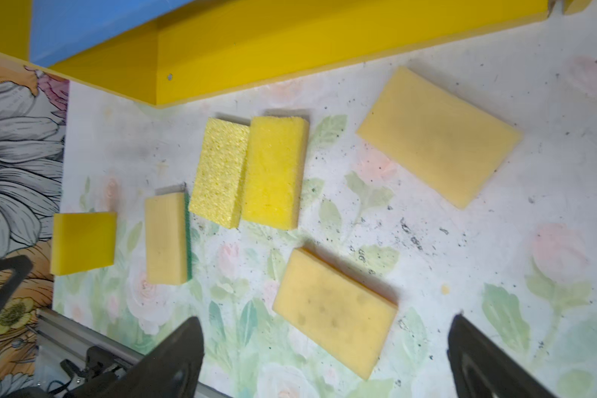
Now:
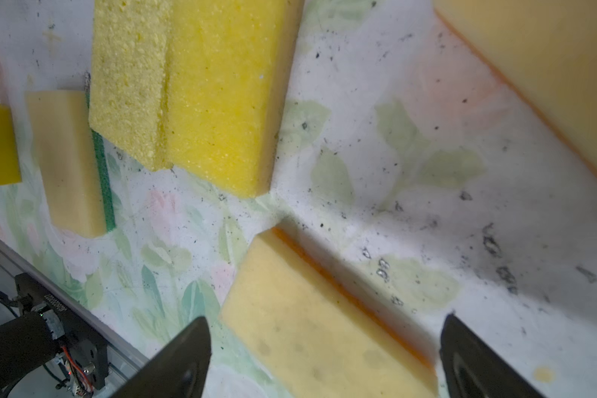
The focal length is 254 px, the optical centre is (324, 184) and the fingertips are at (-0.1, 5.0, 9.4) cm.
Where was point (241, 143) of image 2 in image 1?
[283, 201]
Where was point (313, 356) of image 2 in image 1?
[331, 311]
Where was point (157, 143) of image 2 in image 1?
[233, 212]
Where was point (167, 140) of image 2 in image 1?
[242, 207]
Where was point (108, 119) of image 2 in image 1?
[202, 204]
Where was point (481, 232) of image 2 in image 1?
[400, 223]
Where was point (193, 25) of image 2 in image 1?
[258, 152]
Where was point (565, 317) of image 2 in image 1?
[443, 254]
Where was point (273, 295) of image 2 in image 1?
[305, 280]
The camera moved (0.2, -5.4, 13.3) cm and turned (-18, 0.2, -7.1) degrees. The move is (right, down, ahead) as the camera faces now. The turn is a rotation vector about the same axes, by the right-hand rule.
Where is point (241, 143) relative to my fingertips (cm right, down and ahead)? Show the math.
Match in image 1: (283, 201)
Lens distortion: small
Corrected for the turn = (283, 201) rotated by (18, -0.2, 7.1) degrees = (284, 115)
Shift in x = 284 - 241 = 43 px
Pixels from centre = 284 - 324 = -40 px
Depth = (focal length × move right - pixels from centre × move ahead) / shift = (254 × 0.2 - (-40) × 13.3) / 43 = (50.8 - (-532)) / 43 = 582.8 / 43 = 13.6 cm
Right of the camera = (x - centre x) × depth / focal length = (241 - 324) × 13.6 / 254 = -4.4 cm
Down from the camera = (y - centre y) × depth / focal length = (143 - 184) × 13.6 / 254 = -2.2 cm
Offset = (right, down, depth) - fingertips = (-4.4, -2.2, 13.6) - (-0.1, 5.0, 9.4) = (-4.3, -7.2, 4.2) cm
Would closing now pinch that exact spot? no
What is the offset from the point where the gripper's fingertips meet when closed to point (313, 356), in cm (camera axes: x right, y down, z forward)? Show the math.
Match in image 1: (331, 311)
Lens distortion: small
Corrected for the turn = (331, 311) rotated by (18, -0.2, 7.1) degrees = (320, 222)
Shift in y = 222 - 356 = -134 px
Pixels from centre = 222 - 184 = 38 px
Depth = (focal length × move down - pixels from centre × move ahead) / shift = (254 × (-5.4) - 38 × 13.3) / (-134) = (-1371.6 - 505.4) / (-134) = -1877 / (-134) = 14.0 cm
Right of the camera ≈ -0.6 cm
Down from the camera ≈ 8.8 cm
Offset = (right, down, depth) - fingertips = (-0.6, 8.8, 14.0) - (-0.1, 5.0, 9.4) = (-0.5, 3.8, 4.6) cm
Would closing now pinch that exact spot? no
